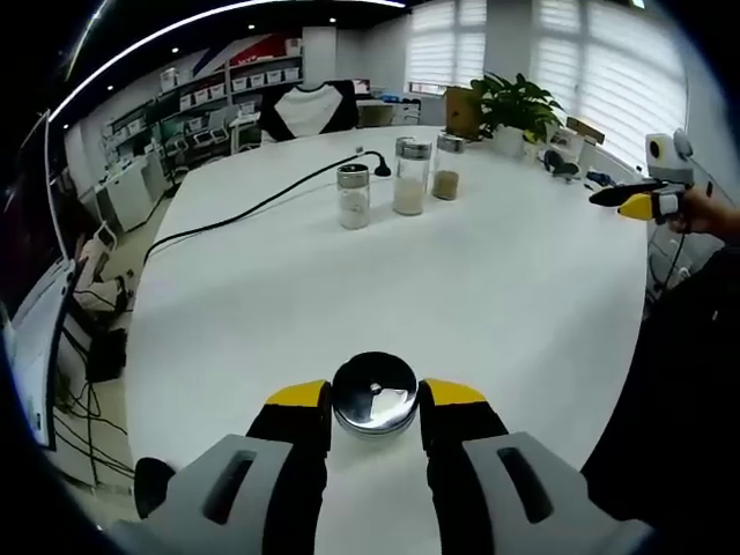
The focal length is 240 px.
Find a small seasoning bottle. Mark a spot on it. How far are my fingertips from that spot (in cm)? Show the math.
Where the fingertips would meet: pixel (373, 369), depth ≈ 12.4 cm
Small seasoning bottle: pixel (353, 176), depth ≈ 29.9 cm
Ahead = object depth - fingertip depth = 29.9 - 12.4 = 17.5 cm
Right of the fingertips ≈ -3.0 cm
Down from the fingertips ≈ -18.0 cm
Straight-line distance = √(ahead² + right² + down²) = √(17.5² + (-3.0)² + (-18.0)²) = 25.3 cm
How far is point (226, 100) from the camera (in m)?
2.853
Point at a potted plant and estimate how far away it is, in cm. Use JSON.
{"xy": [517, 106], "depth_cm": 63.4}
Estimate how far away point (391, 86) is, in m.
3.444
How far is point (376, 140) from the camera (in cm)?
78.5
